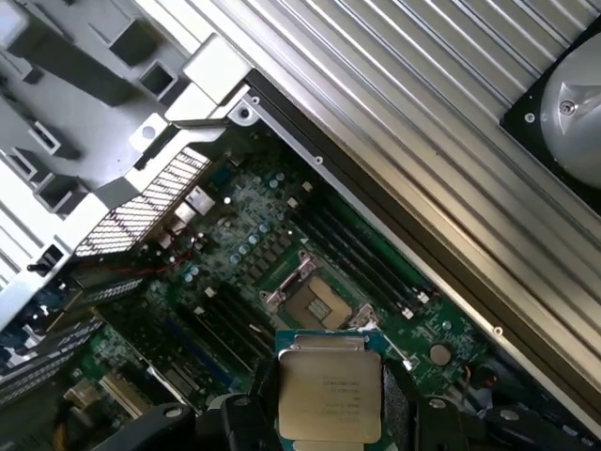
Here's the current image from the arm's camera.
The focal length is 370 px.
[request] Looking at this photo, what's the depth of the cpu at 329,396, in millimeters? Roughly is fine. Return JSON.
[reply] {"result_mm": 138}
[request] Looking at this photo, what's the depth of the motherboard at 226,255, in millimeters? Roughly is fine. Return JSON.
[reply] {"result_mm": 367}
[request] Looking at this photo, what's the depth of the open socket at 315,303, in millimeters? Roughly is fine. Return JSON.
[reply] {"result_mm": 359}
